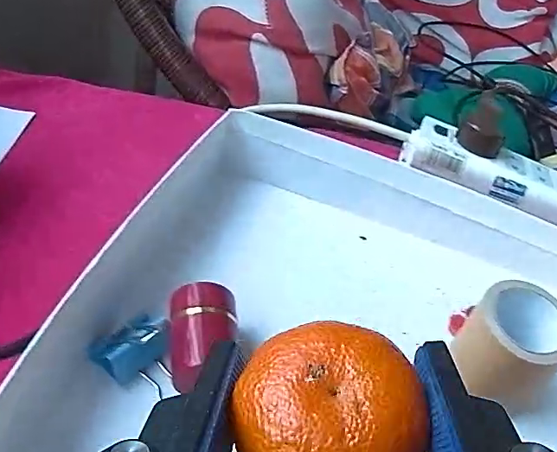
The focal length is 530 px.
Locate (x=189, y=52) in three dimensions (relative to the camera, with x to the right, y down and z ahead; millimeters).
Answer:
(-70, -134, 395)

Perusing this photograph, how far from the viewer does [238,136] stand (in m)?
0.309

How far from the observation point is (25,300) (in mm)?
227

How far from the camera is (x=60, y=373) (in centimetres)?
18.5

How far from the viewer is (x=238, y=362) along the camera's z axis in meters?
0.114

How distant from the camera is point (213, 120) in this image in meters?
0.363

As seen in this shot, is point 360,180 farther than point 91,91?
No

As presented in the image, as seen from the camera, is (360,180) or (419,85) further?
(419,85)

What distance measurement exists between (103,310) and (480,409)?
165 mm

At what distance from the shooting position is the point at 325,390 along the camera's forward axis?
94 millimetres

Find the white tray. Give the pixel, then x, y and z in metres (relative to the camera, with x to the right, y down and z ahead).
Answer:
(334,218), at (0.033, -0.005, 0.312)

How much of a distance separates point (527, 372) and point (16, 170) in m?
0.289

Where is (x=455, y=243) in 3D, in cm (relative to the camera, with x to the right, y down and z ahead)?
(10.6, 1.0, 30.9)

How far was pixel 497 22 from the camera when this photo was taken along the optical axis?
0.694m

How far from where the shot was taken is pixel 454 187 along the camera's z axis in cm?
29.6

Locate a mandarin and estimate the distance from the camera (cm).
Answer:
(329, 414), 9.1 cm

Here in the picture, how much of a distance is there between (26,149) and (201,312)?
0.586 feet

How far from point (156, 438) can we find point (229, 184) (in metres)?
0.235

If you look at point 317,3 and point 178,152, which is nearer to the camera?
point 178,152
